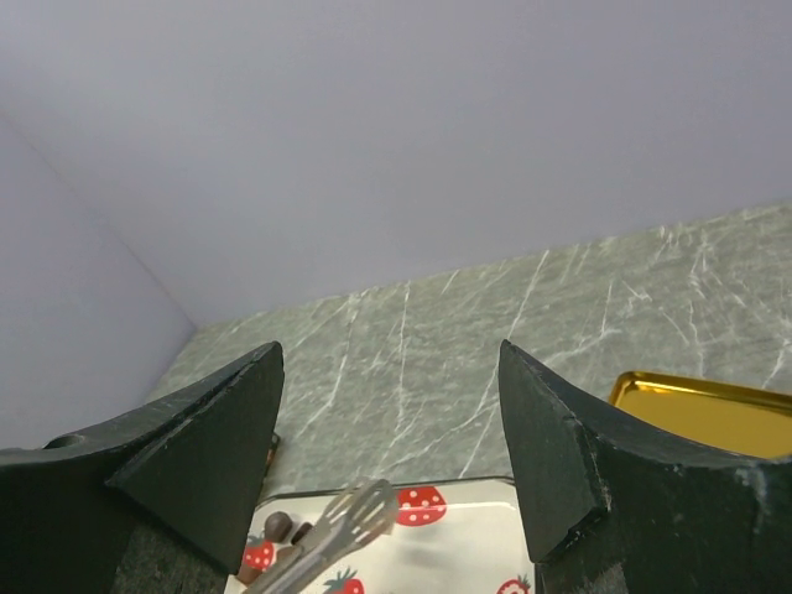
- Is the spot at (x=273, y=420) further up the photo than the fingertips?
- No.
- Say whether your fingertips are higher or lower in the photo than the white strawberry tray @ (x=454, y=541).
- Higher.
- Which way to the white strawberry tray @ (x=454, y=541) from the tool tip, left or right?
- Right.
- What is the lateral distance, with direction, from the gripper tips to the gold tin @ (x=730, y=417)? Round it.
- Right by 12 inches.
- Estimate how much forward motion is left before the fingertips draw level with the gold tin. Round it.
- 5 inches.
